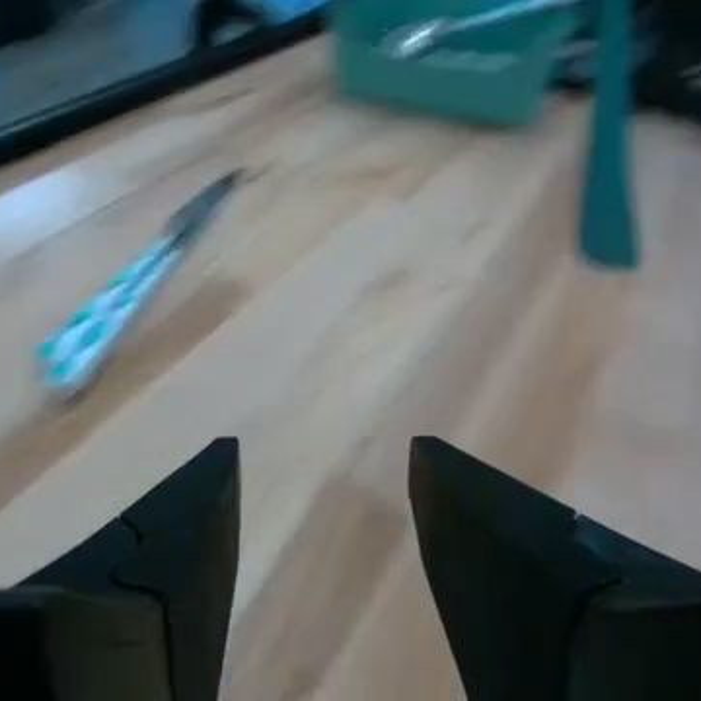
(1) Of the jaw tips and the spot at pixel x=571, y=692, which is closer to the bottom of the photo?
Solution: the spot at pixel x=571, y=692
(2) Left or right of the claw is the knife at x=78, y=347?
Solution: left
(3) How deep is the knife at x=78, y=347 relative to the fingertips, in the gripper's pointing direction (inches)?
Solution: 7.1
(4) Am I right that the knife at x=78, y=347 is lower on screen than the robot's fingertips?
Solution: no
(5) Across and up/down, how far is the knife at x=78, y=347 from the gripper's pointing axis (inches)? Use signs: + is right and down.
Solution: (-3.9, 1.6)
